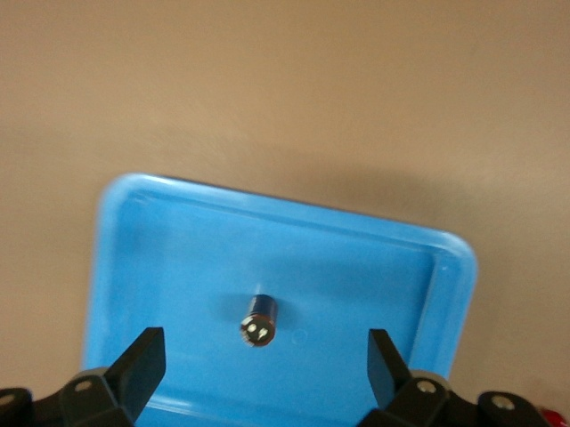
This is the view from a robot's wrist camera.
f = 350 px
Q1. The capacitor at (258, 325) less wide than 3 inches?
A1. yes

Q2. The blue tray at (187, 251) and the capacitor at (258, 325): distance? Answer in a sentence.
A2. The direct distance between the blue tray at (187, 251) and the capacitor at (258, 325) works out to 3.9 inches.

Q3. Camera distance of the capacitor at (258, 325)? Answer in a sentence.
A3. The capacitor at (258, 325) lies at roughly 11.3 inches from the camera.

